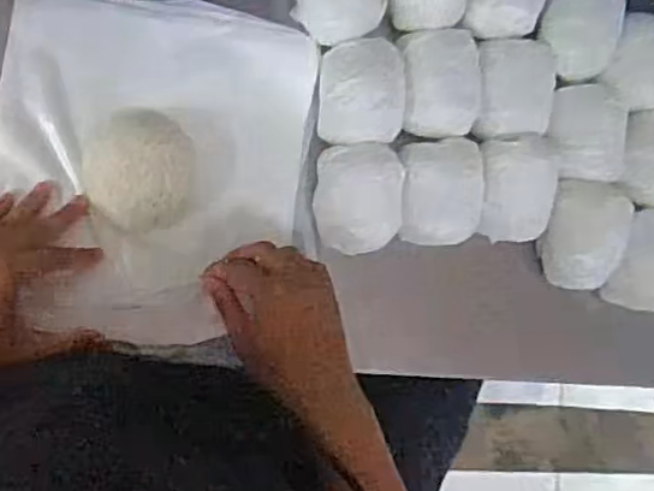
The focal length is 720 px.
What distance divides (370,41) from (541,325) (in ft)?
1.100

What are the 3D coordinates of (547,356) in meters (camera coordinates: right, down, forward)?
(0.206, 0.105, 0.765)

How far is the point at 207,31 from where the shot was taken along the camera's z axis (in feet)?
1.906

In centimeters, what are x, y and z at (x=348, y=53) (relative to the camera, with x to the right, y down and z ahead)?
(1.5, -15.8, 59.7)

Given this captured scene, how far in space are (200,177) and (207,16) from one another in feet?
0.438

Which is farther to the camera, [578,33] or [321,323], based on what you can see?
[578,33]

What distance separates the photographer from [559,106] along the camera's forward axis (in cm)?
66.6

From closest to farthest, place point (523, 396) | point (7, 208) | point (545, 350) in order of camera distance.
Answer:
point (7, 208) < point (545, 350) < point (523, 396)

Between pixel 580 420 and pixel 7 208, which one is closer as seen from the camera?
pixel 7 208

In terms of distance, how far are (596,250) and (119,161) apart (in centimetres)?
41.5

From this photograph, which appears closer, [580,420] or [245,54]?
[245,54]

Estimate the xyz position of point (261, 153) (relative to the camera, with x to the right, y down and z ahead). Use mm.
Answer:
(-57, -78, 604)

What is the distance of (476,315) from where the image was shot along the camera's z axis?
2.589 ft

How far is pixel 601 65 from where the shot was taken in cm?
67.8

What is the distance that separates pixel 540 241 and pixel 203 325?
31.1cm

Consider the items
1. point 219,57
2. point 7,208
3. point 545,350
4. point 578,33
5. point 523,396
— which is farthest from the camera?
point 523,396

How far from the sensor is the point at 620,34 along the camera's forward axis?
0.680 meters

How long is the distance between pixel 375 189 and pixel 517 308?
0.826 feet

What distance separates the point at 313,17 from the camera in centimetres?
60.5

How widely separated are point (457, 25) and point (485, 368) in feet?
1.147

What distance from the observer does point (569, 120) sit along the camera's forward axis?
66.7 centimetres

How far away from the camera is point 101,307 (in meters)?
0.539

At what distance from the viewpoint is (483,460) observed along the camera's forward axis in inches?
65.56
